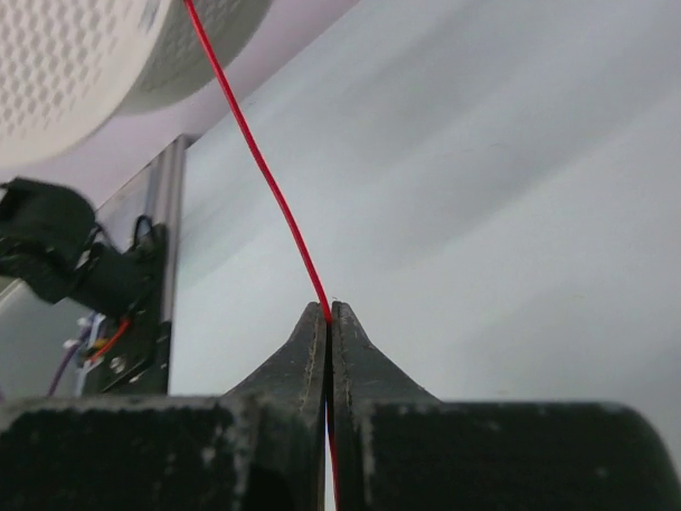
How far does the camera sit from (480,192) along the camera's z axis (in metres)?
0.302

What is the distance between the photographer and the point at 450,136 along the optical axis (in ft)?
1.148

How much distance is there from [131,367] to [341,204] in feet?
0.768

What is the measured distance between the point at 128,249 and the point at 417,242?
1.264 feet

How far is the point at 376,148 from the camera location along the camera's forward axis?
39.7cm

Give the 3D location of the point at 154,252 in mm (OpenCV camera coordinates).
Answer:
(-200, -4, 513)

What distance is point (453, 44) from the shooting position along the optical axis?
16.29 inches

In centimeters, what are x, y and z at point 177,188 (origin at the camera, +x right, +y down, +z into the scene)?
(-20.6, -8.5, 60.3)

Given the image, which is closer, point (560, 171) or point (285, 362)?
point (285, 362)

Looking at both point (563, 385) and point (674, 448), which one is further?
point (563, 385)

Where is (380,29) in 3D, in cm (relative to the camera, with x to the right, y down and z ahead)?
(4.3, -24.2, 51.5)

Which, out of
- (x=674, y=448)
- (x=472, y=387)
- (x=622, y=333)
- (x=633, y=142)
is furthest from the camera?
(x=633, y=142)

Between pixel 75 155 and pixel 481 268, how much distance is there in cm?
66.1

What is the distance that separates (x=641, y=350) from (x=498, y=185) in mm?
130

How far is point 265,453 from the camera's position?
0.033 metres

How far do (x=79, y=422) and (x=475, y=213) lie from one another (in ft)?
0.932

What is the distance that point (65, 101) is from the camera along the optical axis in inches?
5.08

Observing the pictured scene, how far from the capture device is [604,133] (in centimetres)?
27.2

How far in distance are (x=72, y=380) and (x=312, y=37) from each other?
52.2 centimetres

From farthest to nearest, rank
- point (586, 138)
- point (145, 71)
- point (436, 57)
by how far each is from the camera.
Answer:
point (436, 57)
point (586, 138)
point (145, 71)

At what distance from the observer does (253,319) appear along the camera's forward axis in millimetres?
368

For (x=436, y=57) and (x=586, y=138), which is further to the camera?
(x=436, y=57)

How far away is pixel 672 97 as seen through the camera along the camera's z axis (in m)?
0.259
